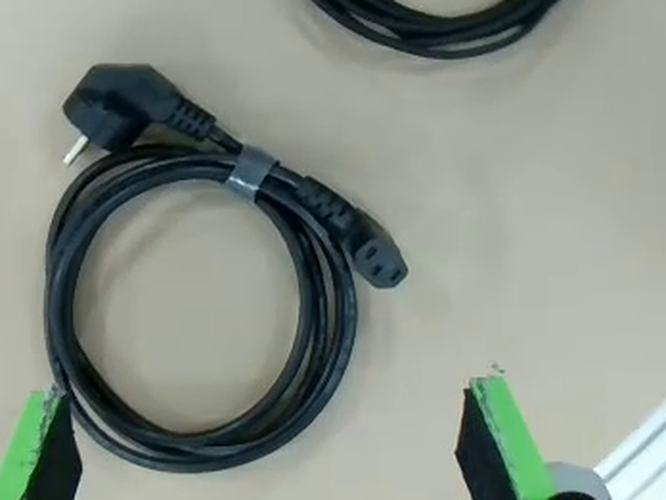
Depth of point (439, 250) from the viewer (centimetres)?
31.7 cm
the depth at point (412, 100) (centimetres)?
31.2 cm
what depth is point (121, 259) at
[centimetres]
31.6 cm
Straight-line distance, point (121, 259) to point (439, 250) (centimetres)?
14.8 cm
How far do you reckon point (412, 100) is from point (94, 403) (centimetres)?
20.4 cm
